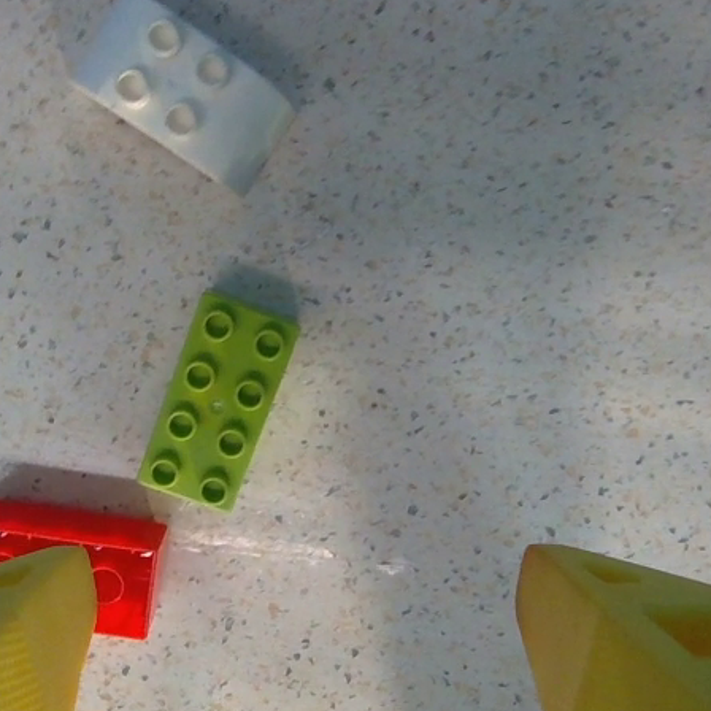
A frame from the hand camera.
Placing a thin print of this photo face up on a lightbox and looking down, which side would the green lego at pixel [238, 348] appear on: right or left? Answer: left
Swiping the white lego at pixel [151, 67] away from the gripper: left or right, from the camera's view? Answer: left
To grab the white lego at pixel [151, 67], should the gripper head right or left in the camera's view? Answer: left
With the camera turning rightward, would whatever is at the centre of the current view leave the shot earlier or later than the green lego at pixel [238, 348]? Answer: later
